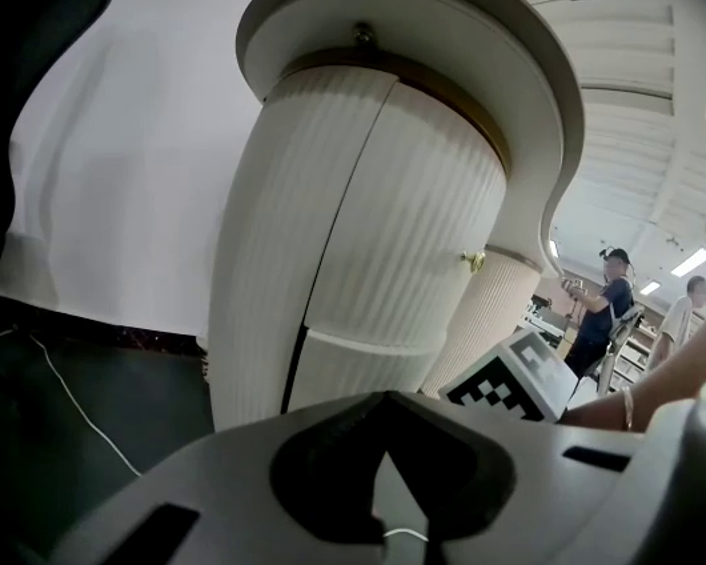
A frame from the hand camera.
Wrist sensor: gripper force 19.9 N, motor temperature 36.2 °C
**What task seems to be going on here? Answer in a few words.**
Possibly opening a cabinet

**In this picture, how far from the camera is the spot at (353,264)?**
approx. 14.7 cm

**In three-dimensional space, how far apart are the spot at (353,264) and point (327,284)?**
approx. 2.5 cm

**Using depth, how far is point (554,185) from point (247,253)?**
approx. 34.3 cm

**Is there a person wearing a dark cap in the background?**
Yes, a person in the background is wearing a dark cap.

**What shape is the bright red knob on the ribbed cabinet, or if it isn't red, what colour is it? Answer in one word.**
Gold

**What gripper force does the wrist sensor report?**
The wrist sensor reports a gripper force of 19.9 N.

